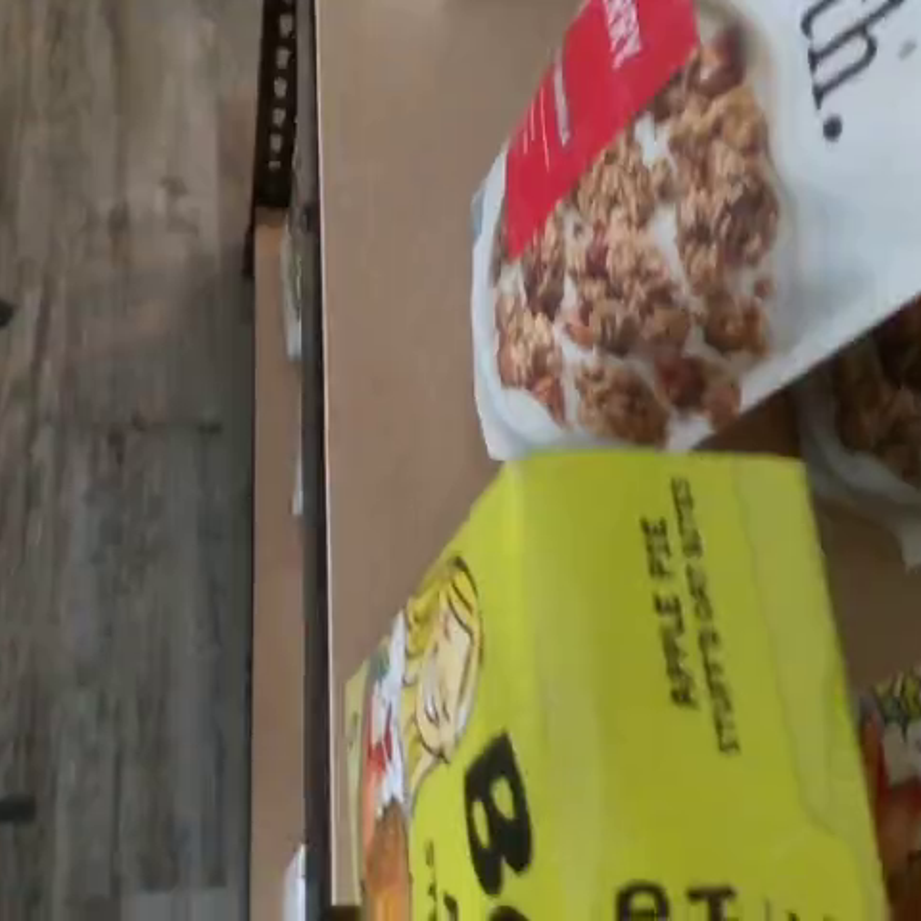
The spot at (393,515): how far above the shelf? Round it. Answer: Its height is 0.00 metres.
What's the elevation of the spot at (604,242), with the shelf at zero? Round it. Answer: It's 0.09 metres up.
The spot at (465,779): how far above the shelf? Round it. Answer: It's 0.12 metres up.
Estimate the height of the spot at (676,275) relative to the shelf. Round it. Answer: It's 0.10 metres up.
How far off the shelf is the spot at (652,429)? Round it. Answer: Its height is 0.05 metres.
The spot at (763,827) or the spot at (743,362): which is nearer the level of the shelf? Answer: The spot at (743,362) is lower.
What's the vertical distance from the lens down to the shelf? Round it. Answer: It's 0.30 metres up.
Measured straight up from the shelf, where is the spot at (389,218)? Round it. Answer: It's 0.00 metres up.
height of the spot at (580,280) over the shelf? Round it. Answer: It's 0.07 metres up.
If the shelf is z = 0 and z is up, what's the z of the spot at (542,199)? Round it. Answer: It's 0.06 metres up.
